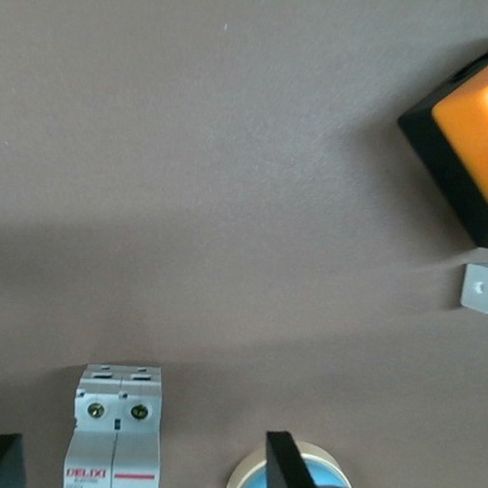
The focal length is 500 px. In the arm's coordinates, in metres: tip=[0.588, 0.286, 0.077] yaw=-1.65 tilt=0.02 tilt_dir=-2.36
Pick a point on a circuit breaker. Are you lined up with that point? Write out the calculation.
Circuit breaker: pixel (113, 469)
Spot straight below the gripper: (148, 399)
Offset right in the image ≈ -0.013 m
Offset up in the image ≈ -0.017 m
Image right, in the arm's axes = (cos(yaw), sin(yaw)) = (cos(-1.65), sin(-1.65)) = (-0.079, -0.997)
Image up, in the arm's axes = (-sin(yaw), cos(yaw)) = (0.997, -0.079)
Move = offset right * image right + offset up * image up = -0.013 * (-0.079, -0.997) + (-0.017) * (0.997, -0.079) = (-0.016, 0.014) m
New position = tip + move = (0.588, 0.286) + (-0.016, 0.014) = (0.572, 0.300) m
Length of the move = sqrt((-0.016)^2 + 0.014^2) = 0.021 m
Lined up (within 0.02 m)? 0.021 >= 0.02, so no
